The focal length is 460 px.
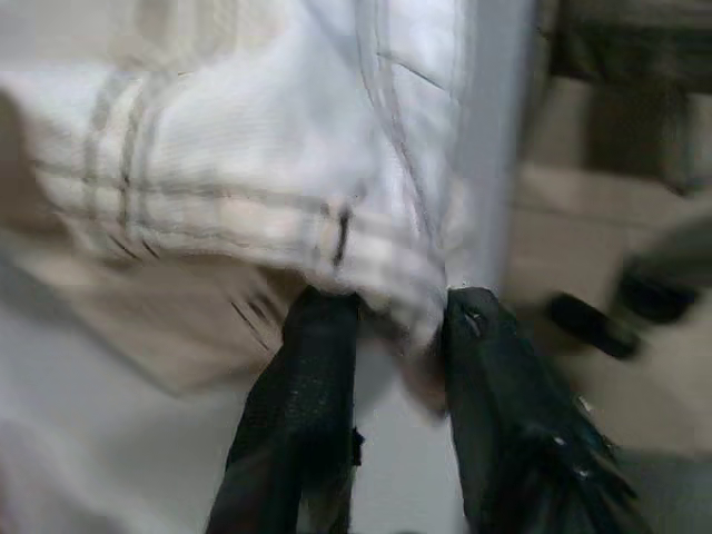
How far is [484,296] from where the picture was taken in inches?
3.15

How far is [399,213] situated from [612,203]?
967 millimetres

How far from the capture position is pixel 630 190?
89.9 cm

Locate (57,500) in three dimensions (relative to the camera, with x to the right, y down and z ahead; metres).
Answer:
(-0.113, 0.087, 0.173)

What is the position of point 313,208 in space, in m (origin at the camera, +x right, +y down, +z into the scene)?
(-0.007, -0.010, 0.075)

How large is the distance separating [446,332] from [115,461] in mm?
153

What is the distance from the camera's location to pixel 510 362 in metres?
0.068

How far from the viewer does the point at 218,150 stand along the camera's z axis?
76 millimetres

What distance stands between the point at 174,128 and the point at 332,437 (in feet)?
0.189

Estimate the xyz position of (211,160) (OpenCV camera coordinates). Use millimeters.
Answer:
(-24, -18, 76)

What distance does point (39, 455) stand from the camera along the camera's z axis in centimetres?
17.9

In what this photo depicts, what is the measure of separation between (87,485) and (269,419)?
0.156 metres

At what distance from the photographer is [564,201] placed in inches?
33.42

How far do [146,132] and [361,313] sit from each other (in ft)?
0.160

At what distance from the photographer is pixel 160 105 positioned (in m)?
0.081

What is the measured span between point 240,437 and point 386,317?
3.0 centimetres

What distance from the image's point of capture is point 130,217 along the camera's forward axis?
0.082 m

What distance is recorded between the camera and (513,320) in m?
0.076
